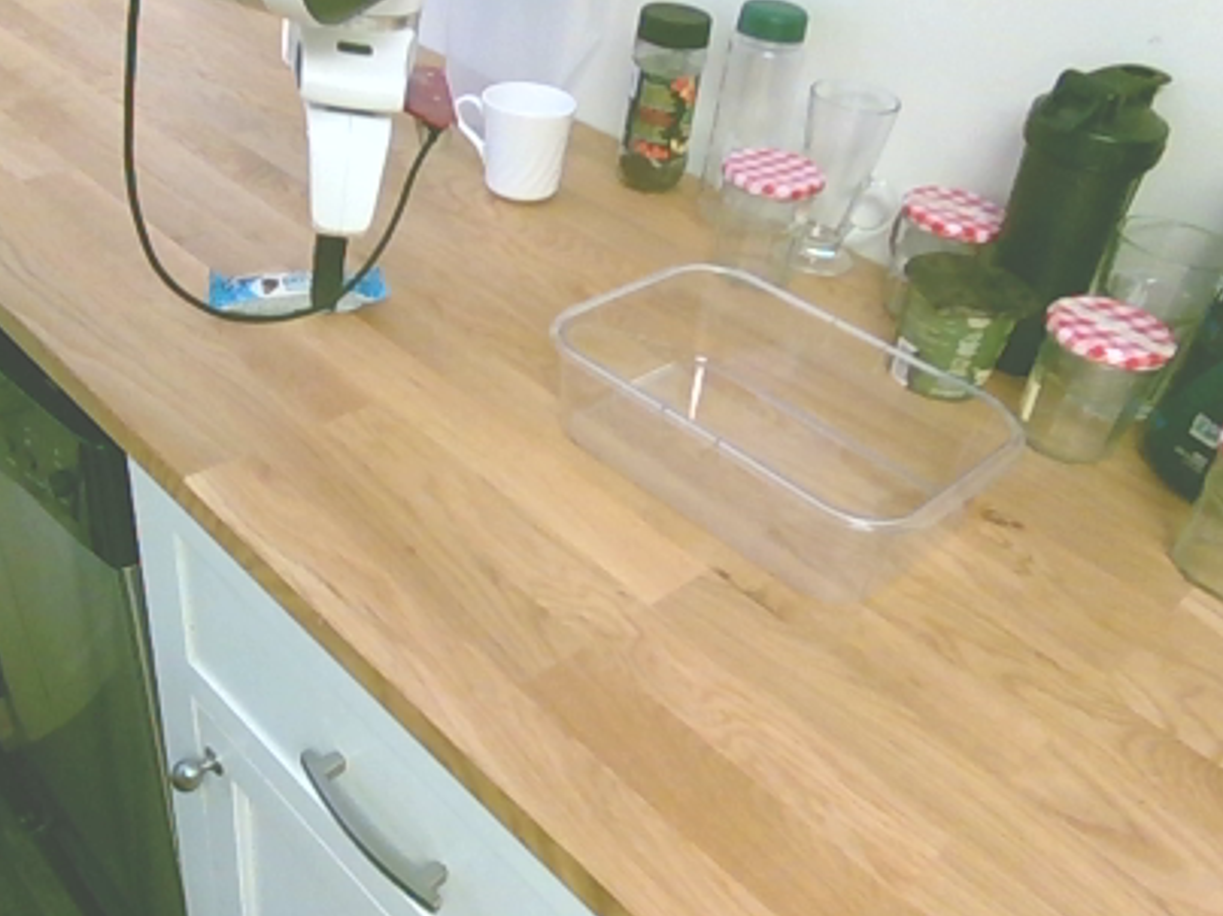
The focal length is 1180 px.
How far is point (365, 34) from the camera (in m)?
0.729
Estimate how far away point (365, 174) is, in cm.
72.9
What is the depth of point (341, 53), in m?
0.717
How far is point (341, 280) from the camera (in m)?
0.848
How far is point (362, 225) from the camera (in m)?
0.748
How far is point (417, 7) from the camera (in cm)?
74.6
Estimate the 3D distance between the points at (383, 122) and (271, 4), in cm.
10.3
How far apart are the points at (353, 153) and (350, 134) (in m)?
0.011
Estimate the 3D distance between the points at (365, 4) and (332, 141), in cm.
9.0
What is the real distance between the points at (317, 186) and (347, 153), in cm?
2.8
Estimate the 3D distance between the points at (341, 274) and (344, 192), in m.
0.117
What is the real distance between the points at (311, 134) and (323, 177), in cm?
2.6
